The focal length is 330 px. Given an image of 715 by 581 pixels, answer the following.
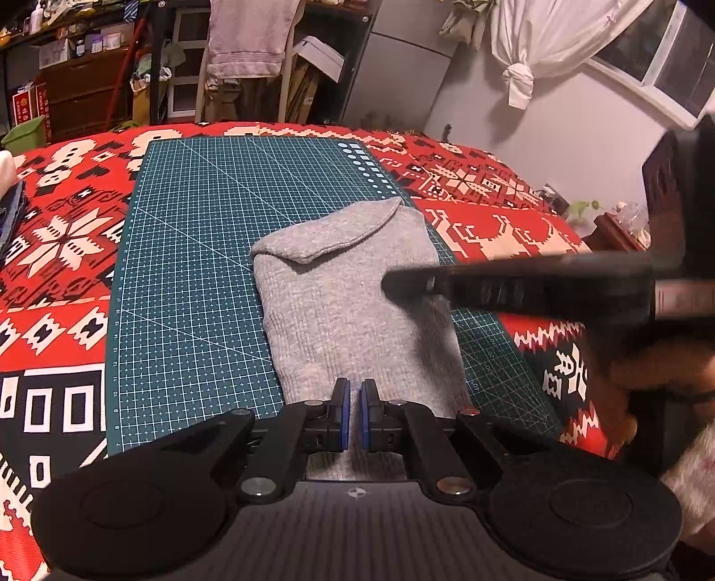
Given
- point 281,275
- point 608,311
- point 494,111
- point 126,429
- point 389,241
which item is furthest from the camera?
point 494,111

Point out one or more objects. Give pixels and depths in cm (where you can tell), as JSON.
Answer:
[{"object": "red patterned blanket", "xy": [67, 250]}, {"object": "green cutting mat", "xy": [192, 268], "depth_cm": 21.6}, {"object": "folded grey sweater", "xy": [348, 304], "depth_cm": 18.6}]

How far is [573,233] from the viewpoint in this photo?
0.46 m

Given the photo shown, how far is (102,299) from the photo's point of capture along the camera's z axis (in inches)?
7.01

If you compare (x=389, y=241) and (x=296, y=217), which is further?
(x=296, y=217)

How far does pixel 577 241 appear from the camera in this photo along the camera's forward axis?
1.456 ft

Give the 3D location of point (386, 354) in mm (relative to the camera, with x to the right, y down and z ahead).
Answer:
(15, 23, 175)

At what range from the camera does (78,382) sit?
140 mm

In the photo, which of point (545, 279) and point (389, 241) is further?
point (389, 241)

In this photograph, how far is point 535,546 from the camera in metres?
0.04

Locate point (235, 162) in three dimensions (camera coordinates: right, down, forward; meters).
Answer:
(-0.134, -0.163, 0.322)

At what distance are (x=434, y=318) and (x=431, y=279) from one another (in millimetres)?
35

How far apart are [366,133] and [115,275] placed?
0.42m

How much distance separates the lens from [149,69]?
957 millimetres

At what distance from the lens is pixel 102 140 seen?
299 millimetres

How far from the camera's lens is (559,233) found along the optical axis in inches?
17.09

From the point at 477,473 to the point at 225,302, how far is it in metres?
0.18

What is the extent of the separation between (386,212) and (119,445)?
0.24m
